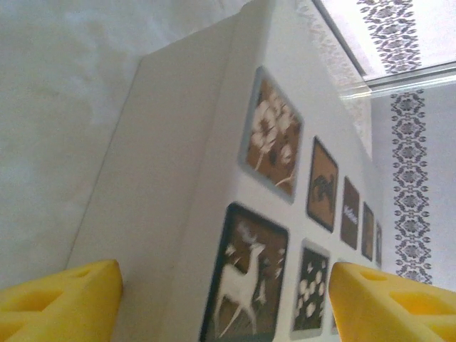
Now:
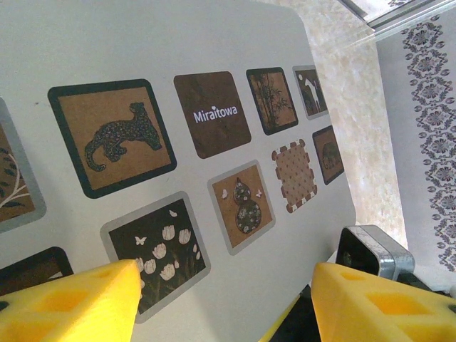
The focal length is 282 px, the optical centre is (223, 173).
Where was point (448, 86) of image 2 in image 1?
[423, 151]
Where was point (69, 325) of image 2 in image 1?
on the gripper
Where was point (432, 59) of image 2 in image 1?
[413, 125]
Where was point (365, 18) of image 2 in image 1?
[364, 77]
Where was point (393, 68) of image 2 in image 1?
[380, 125]
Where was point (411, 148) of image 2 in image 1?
[386, 198]
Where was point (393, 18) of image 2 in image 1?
[386, 83]
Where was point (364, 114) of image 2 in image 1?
hidden
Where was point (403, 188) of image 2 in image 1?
hidden
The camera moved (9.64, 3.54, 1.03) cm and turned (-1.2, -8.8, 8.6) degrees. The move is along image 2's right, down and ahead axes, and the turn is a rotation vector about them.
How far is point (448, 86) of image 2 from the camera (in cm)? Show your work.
Match in image 1: (423, 151)
Lens distortion: small
Corrected for the turn = (423, 151) rotated by (1.2, 8.8, -8.6) degrees = (490, 104)
Shift in x = 490 - 448 = 42 px
Pixels from centre = 490 - 223 = 267 px
Depth = (focal length · move right - pixels from centre · move ahead) / shift = (282 · 9.64 - 267 · 1.03) / 42 = (2718.48 - 275.01) / 42 = 2443.47 / 42 = 58.2 cm
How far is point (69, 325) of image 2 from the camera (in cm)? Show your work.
Match in image 1: it moves with the camera, so can't triangulate
Depth by eye ≈ 5.6 cm
